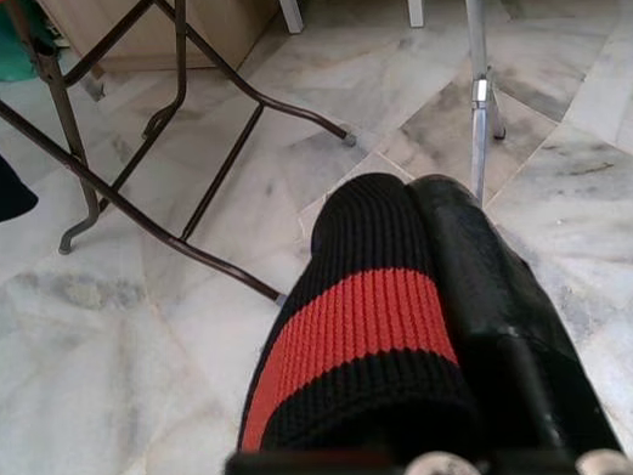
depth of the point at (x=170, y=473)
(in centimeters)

79.6 cm.

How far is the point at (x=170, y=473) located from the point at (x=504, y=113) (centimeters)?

98.7 cm.

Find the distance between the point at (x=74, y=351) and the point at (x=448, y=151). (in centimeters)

87.8 cm.

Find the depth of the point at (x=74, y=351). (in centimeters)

99.2 cm.

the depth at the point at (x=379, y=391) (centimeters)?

6.9 cm.

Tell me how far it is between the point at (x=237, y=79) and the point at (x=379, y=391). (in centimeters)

110.1 cm.

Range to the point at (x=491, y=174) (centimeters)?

99.6 cm.

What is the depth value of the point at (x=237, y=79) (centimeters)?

108.7 cm.

